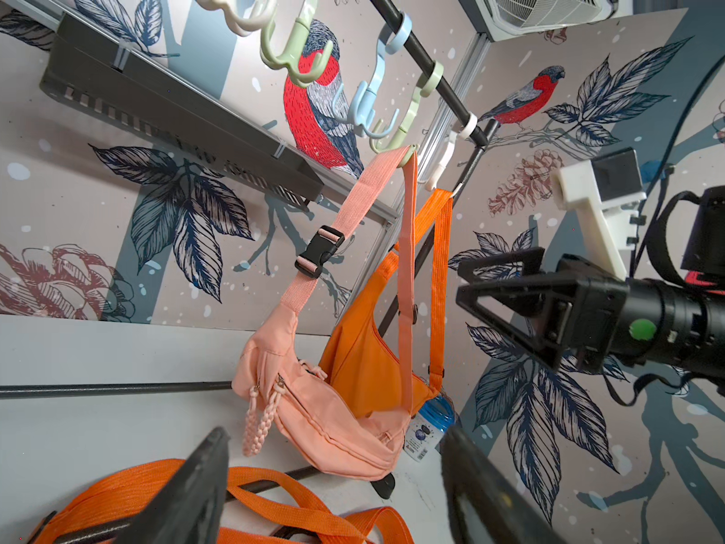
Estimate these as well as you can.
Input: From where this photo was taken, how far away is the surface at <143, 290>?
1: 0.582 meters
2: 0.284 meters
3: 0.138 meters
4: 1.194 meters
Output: 1
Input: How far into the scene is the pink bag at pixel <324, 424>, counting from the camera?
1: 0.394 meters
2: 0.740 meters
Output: 1
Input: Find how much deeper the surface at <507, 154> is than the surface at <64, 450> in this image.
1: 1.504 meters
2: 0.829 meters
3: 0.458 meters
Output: 3
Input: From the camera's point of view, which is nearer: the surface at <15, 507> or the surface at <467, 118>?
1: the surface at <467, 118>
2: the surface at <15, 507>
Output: 2
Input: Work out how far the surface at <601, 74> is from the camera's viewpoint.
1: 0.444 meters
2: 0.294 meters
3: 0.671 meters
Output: 3
